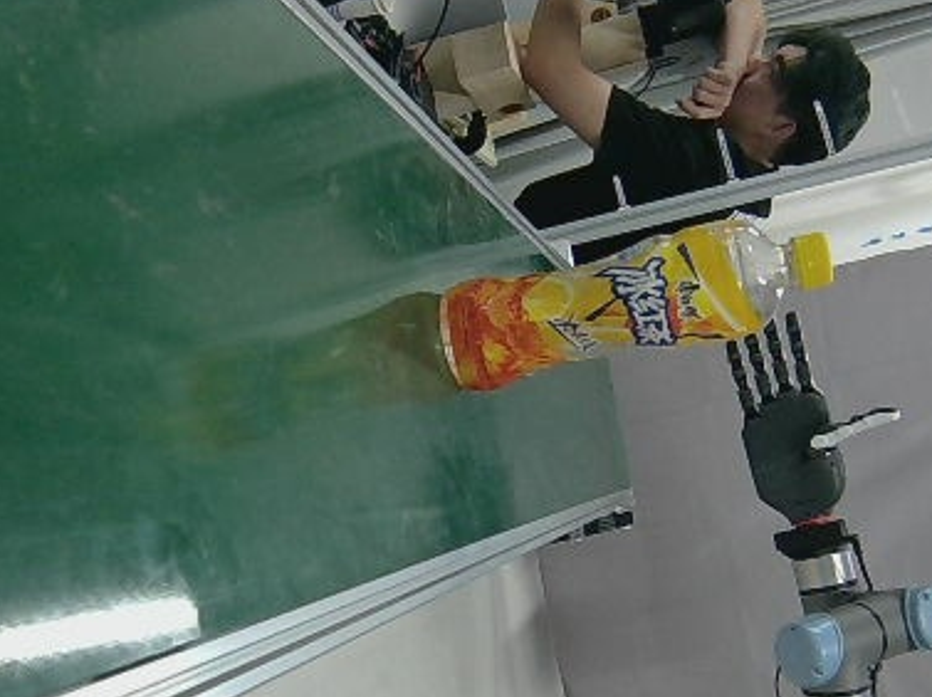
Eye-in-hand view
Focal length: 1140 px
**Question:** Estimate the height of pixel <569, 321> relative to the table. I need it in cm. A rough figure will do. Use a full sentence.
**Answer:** Relative to the table, the height of pixel <569, 321> is 7 cm.

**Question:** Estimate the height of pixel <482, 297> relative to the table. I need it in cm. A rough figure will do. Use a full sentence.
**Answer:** Measured up from the table, pixel <482, 297> is at 2 cm.

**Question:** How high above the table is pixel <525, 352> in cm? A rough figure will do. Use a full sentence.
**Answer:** Relative to the table, the height of pixel <525, 352> is 4 cm.

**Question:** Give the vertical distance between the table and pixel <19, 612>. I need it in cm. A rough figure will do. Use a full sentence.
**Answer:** Relative to the table, the height of pixel <19, 612> is 0 cm.

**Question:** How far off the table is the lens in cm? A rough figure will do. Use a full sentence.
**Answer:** The lens's height over the table is 14 cm.

